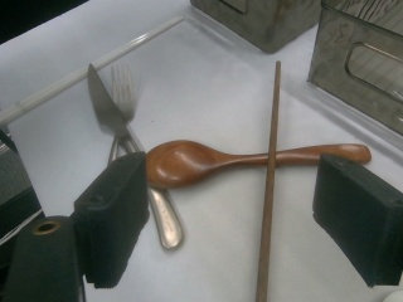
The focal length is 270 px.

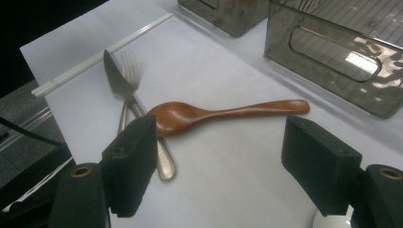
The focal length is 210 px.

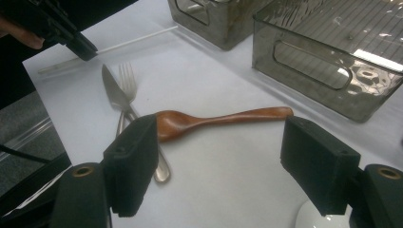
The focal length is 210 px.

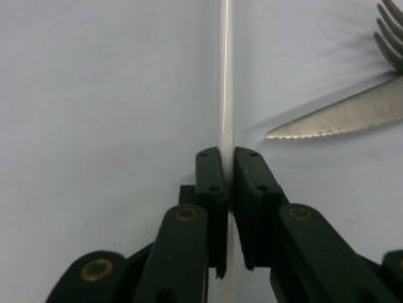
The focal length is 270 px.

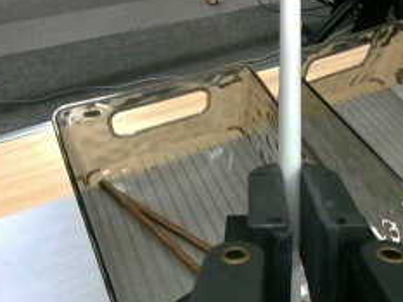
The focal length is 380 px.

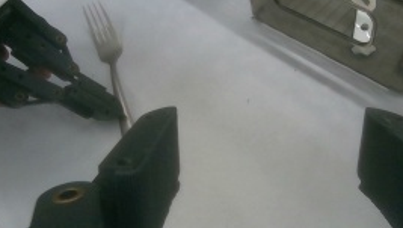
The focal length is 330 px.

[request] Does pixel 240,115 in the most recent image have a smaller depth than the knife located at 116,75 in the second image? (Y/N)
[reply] Y
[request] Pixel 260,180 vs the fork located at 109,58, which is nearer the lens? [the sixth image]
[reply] pixel 260,180
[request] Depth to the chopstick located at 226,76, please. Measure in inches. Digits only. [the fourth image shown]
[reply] 4.3
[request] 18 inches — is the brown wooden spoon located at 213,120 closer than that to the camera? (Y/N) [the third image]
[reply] Y
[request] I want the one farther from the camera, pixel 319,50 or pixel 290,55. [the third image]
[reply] pixel 290,55
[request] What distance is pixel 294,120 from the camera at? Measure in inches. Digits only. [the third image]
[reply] 3.6
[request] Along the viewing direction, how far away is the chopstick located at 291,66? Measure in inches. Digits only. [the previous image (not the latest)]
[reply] 3.8
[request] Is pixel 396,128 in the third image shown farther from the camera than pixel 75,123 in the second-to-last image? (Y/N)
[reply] N
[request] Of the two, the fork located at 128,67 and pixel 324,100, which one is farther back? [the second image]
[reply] fork located at 128,67
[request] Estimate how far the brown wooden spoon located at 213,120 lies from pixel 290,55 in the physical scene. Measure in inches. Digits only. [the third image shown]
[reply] 6.0
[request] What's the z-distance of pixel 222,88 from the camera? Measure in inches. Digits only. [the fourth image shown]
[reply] 4.3
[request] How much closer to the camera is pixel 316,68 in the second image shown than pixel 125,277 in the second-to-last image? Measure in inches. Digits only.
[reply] 2.2
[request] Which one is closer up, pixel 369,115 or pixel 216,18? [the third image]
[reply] pixel 369,115
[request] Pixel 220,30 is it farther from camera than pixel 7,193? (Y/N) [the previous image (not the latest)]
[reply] Y
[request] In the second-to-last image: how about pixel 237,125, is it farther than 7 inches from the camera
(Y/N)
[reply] Y
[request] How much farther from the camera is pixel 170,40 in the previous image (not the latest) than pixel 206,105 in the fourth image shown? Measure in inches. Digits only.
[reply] 55.7
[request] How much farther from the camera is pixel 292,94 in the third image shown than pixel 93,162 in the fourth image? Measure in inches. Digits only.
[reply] 5.4
